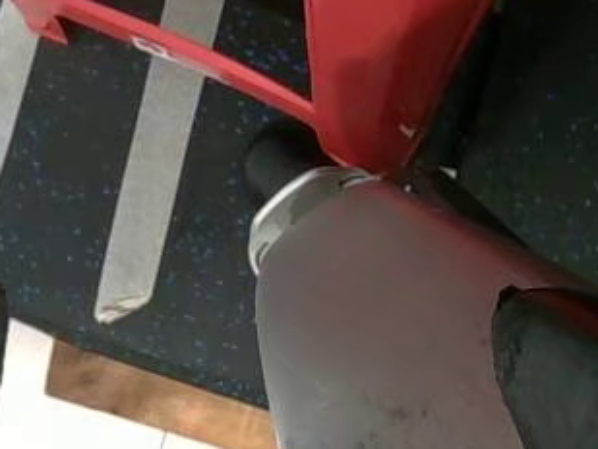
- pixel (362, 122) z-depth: 45cm.
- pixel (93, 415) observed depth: 80cm.
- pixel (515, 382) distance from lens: 10cm.
